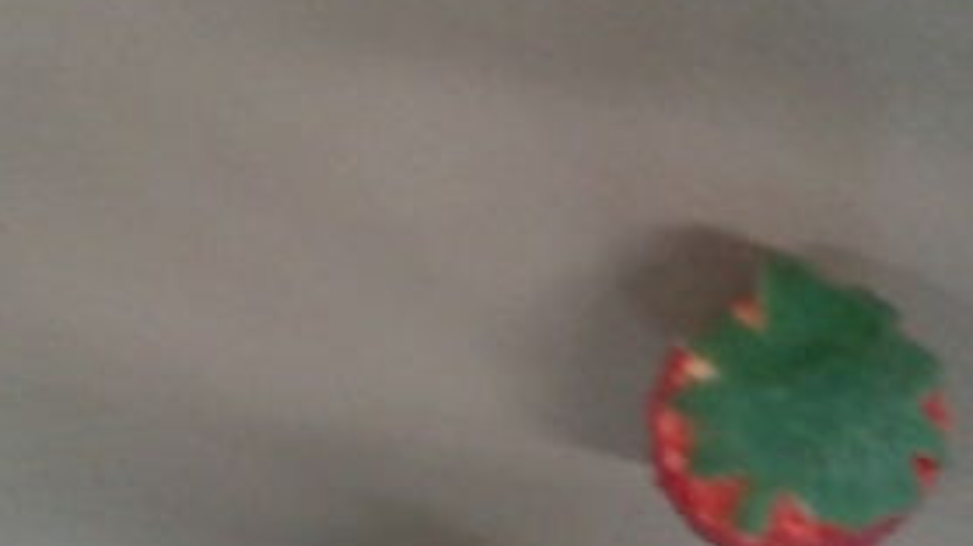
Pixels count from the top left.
Width-wise, the strawberry seen at <803, 425> comes in at 0.03 metres.
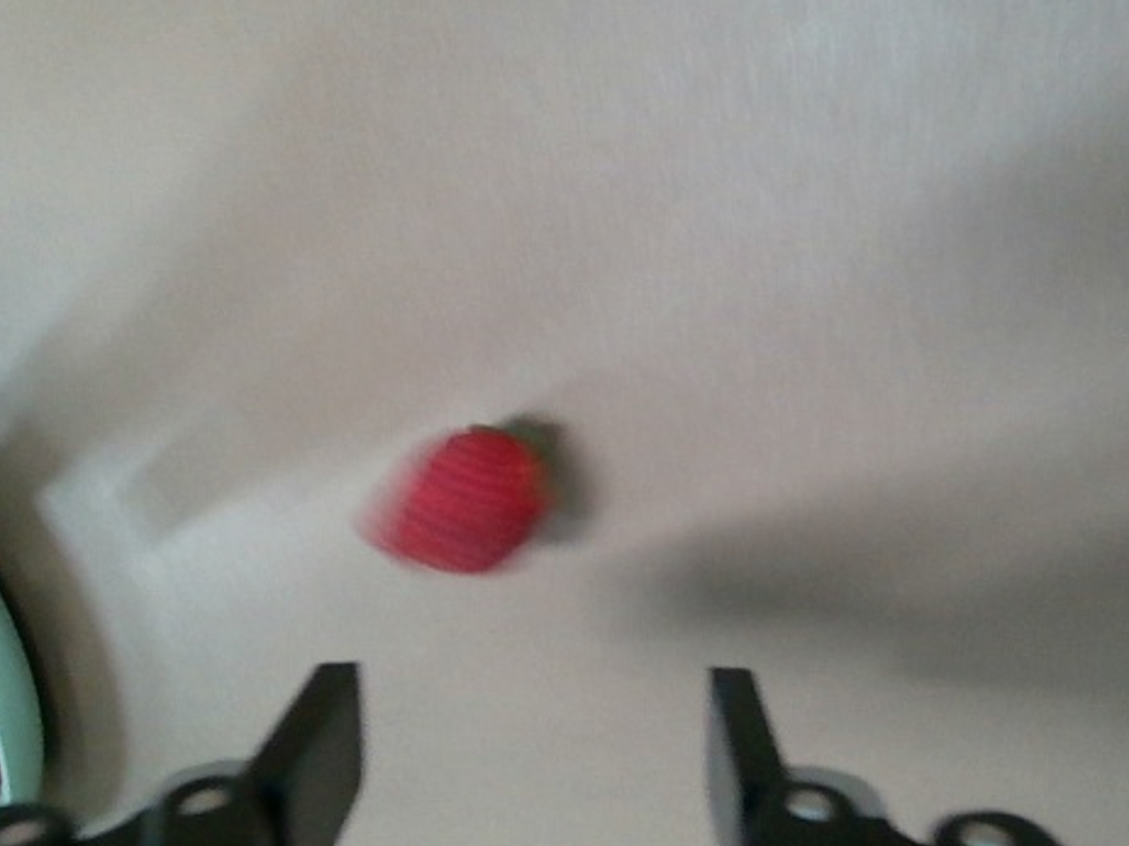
Width-wise, the red strawberry seen at <479, 493> comes in at 0.04 metres.
